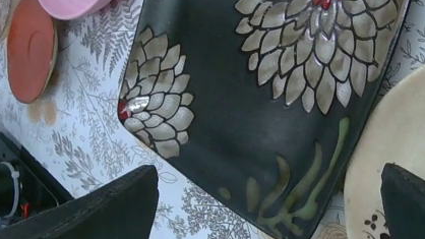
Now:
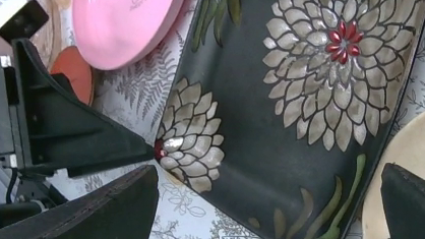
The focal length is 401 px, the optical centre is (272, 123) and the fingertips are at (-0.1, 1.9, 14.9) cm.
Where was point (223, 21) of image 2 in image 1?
out of view
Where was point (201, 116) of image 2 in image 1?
[169, 72]
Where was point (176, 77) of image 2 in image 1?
[139, 27]
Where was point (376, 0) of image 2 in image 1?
out of view
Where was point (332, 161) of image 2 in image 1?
[312, 124]
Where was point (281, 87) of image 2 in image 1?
[256, 38]
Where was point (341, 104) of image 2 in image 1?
[323, 58]
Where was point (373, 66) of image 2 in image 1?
[361, 12]
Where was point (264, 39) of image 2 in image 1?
out of view
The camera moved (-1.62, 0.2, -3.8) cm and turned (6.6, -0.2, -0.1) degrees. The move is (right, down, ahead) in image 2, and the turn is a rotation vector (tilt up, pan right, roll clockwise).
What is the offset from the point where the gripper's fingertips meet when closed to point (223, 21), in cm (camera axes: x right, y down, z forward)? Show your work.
In image 1: out of view, so can't triangulate
Depth by eye ≈ 33.2 cm
Right of the camera = (x − centre x) × depth / focal length = (223 − 272) × 33.2 / 401 = -4.1 cm
Down from the camera = (y − centre y) × depth / focal length = (21 − 123) × 33.2 / 401 = -8.4 cm
From the fingertips = (right, down, depth) − fingertips = (-4.1, -8.4, 33.2) − (-0.1, 1.9, 14.9) = (-4.0, -10.3, 18.3) cm
Between the fingers? no
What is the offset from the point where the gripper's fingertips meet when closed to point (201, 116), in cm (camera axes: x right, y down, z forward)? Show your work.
In image 1: (169, 72)
Lens distortion: small
Corrected for the turn = (169, 72) rotated by (-6.6, 0.2, 0.1) degrees = (171, 118)
Disparity in x = 171 − 201 = -30 px
Pixels from centre = 171 − 272 = -101 px
Depth = (focal length × move right − pixels from centre × move ahead) / disparity = (401 × (-1.62) − (-101) × (-3.8)) / (-30) = (-649.62 − 383.8) / (-30) = -1033.42 / (-30) = 34.4 cm
Right of the camera = (x − centre x) × depth / focal length = (201 − 272) × 34.4 / 401 = -6.1 cm
Down from the camera = (y − centre y) × depth / focal length = (116 − 123) × 34.4 / 401 = -0.6 cm
From the fingertips = (right, down, depth) − fingertips = (-6.1, -0.6, 34.4) − (-0.1, 1.9, 14.9) = (-6.0, -2.5, 19.5) cm
Between the fingers? no
